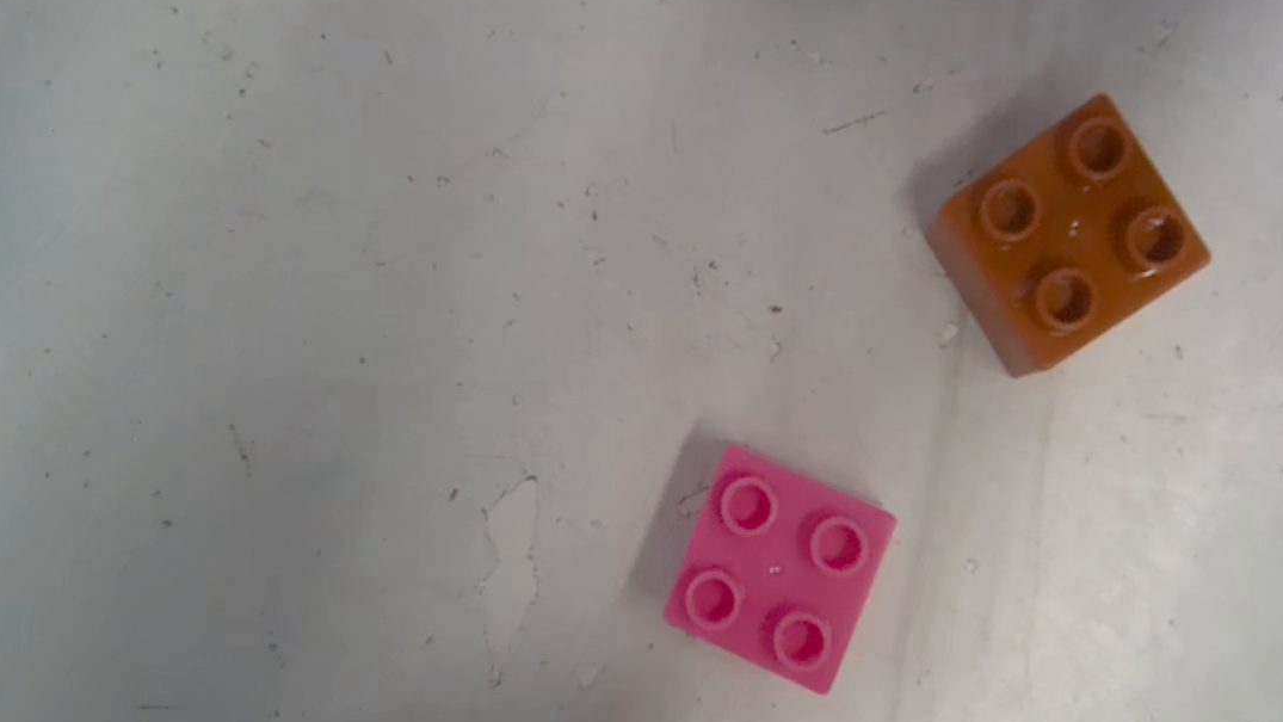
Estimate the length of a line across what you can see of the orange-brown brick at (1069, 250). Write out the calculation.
Actual span: about 3.1 cm
Endpoints: (1009, 159), (1116, 322)
Span in the image = sqrt((1116 - 1009)^2 + (322 - 159)^2) = 195 px
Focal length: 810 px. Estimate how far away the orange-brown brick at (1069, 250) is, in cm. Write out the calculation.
Distance = focal length * actual span / span in the image = 810 * 3.1 / 195 = 12.9 cm
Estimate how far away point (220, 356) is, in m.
0.17
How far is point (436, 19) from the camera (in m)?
0.17
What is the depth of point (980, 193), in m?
0.13
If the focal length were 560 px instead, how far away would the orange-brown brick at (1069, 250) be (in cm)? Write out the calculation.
Distance = focal length * actual span / span in the image = 560 * 3.1 / 195 = 8.9 cm
